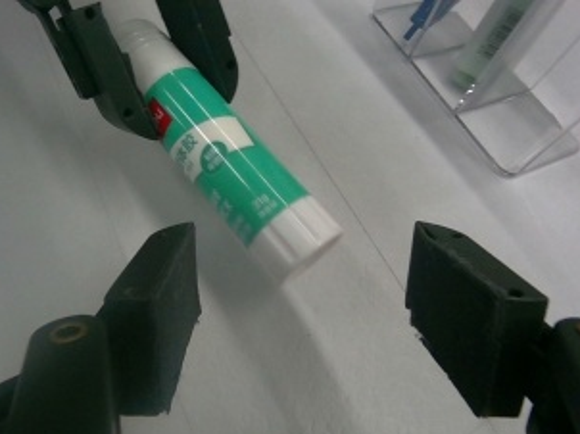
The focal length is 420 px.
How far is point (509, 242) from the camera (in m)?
0.180
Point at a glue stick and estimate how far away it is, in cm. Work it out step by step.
Position in the image: (283, 225)
Opposite edges: (185, 172), (240, 121)
Span in pixels = √((240 − 185)² + (172 − 121)²) = 75 px
Physical span ≈ 2.2 cm
Distance = focal length × physical span ÷ span in pixels = 420 × 2.2 ÷ 75 = 12.3 cm
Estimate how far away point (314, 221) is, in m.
0.116
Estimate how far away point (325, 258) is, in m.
0.163
